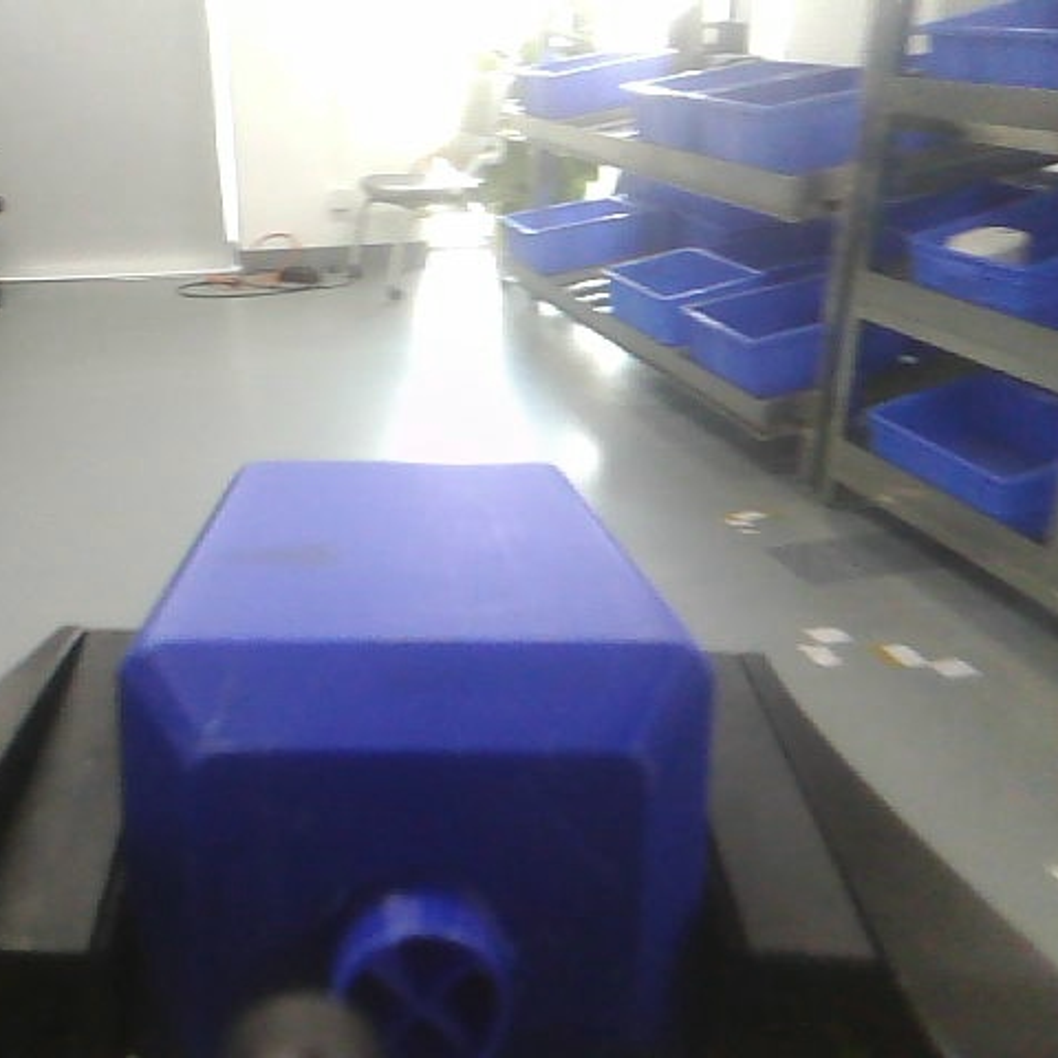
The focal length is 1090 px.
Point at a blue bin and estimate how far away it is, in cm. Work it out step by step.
Location: (651, 287)
Endpoints: (613, 315), (760, 274)
Size in the image = √((760 − 613)² + (315 − 274)²) = 153 px
True size ≈ 43.6 cm
Distance = focal length × true size / size in the image = 1090 × 43.6 / 153 = 310.6 cm
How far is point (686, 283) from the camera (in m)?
3.320
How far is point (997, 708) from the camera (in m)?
1.867
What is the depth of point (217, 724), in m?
0.077
